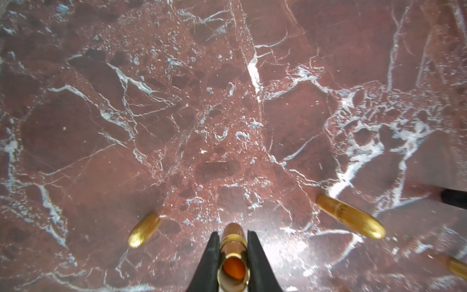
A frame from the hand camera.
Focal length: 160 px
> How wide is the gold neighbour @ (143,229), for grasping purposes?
1.8 cm
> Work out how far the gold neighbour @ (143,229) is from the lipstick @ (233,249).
12.2 cm
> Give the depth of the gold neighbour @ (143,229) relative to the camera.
15.7 cm
